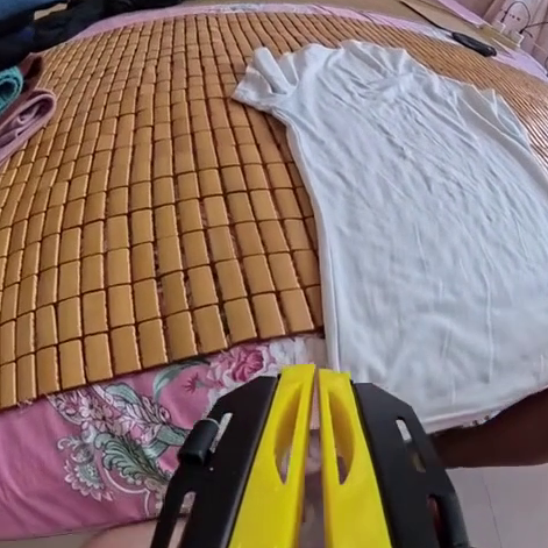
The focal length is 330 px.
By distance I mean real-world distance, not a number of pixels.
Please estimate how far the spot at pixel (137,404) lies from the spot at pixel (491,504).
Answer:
~88 cm
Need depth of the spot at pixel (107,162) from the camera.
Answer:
~34 cm
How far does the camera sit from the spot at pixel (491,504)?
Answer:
~57 cm
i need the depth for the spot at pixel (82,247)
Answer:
~28 cm
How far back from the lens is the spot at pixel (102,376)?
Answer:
~22 cm
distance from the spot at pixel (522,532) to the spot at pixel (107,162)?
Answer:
~118 cm
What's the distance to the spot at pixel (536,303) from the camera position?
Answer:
~29 cm
